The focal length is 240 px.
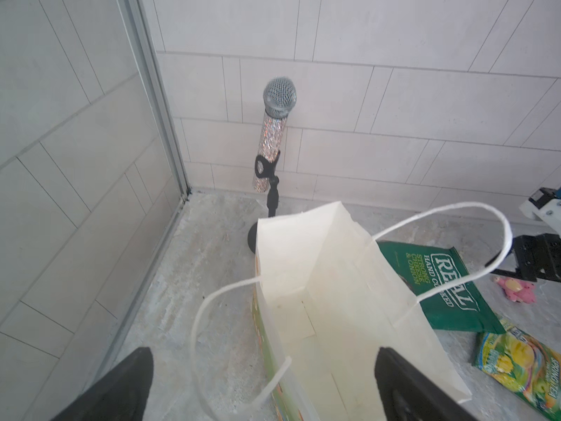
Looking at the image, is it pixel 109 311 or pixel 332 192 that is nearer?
pixel 109 311

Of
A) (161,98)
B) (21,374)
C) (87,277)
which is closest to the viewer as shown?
(21,374)

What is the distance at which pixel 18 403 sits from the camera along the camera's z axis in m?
0.29

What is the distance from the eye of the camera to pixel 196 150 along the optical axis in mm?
632

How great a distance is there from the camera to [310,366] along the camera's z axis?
0.40 metres

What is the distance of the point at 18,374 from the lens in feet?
0.95

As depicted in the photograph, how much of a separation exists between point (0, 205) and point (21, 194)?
24 millimetres

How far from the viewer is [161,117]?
0.51m

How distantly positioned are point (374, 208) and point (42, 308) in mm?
714

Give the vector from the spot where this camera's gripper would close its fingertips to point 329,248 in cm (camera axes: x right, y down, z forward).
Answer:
(7.9, 0.3, 27.0)

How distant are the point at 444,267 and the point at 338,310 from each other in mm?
348

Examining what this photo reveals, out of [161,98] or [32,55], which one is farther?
[161,98]

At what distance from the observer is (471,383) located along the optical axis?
410 millimetres

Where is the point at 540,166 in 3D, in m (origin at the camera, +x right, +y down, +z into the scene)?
(0.616, -0.098, 0.598)

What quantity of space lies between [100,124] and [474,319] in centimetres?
75.6

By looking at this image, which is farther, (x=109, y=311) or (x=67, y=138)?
(x=109, y=311)

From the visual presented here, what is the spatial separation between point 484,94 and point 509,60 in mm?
58

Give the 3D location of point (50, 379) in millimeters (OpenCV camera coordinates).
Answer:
(-354, 244, 333)

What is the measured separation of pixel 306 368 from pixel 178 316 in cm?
25.2

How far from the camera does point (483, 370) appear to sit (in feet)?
1.39

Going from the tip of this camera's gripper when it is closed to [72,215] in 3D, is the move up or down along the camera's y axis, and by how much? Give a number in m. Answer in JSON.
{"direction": "up", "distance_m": 0.046}

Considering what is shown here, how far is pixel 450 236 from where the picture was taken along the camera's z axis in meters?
0.62

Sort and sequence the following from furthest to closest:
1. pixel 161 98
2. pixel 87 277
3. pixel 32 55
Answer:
pixel 161 98 > pixel 87 277 > pixel 32 55

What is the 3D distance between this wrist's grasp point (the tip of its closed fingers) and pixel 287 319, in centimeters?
37.7

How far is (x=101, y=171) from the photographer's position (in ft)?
1.27

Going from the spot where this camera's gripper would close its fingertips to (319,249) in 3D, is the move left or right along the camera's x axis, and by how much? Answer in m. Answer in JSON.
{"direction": "right", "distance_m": 0.069}

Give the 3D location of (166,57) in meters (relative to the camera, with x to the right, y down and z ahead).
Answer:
(-0.246, -0.308, 0.503)
